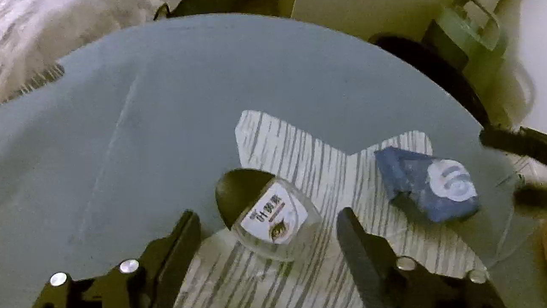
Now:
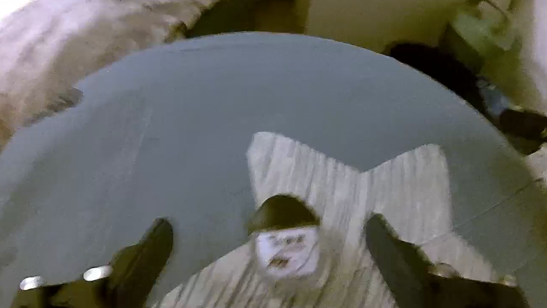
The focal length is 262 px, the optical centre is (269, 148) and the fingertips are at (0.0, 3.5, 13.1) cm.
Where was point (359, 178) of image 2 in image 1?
[346, 160]
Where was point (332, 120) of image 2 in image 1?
[319, 102]
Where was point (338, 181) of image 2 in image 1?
[325, 163]
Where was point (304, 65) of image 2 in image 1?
[293, 49]
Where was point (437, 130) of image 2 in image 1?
[422, 119]
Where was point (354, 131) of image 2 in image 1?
[341, 114]
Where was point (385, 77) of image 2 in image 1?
[371, 63]
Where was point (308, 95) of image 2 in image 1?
[296, 77]
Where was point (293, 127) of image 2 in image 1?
[280, 108]
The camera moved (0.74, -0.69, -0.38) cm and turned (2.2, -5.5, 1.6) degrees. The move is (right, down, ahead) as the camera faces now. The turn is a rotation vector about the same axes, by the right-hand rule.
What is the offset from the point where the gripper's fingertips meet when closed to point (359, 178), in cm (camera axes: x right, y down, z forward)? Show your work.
Match in image 1: (346, 160)
Lens distortion: too large to triangulate
Depth by eye ≈ 16.1 cm
Right of the camera ≈ 5.8 cm
Down from the camera ≈ 1.9 cm
From the fingertips = (right, down, depth) - fingertips = (5.8, 1.9, 16.1) - (0.0, 3.5, 13.1) = (5.8, -1.6, 3.0) cm
Between the fingers? no
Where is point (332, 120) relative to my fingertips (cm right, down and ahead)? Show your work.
Match in image 1: (319, 102)
Lens distortion: small
Corrected for the turn = (319, 102) rotated by (-2.2, 5.5, -1.6) degrees = (344, 110)
Parallax in x = 344 - 332 = 12 px
Pixels from centre = 344 - 269 = 75 px
Depth = (focal length * move right - pixels from centre * move ahead) / parallax = (262 * 0.74 - 75 * (-0.38)) / 12 = (193.88 - (-28.5)) / 12 = 222.38 / 12 = 18.5 cm
Right of the camera = (x - centre x) * depth / focal length = (332 - 269) * 18.5 / 262 = 4.4 cm
Down from the camera = (y - centre y) * depth / focal length = (120 - 148) * 18.5 / 262 = -2.0 cm
From the fingertips = (right, down, depth) - fingertips = (4.4, -2.0, 18.5) - (0.0, 3.5, 13.1) = (4.4, -5.5, 5.4) cm
Between the fingers? no
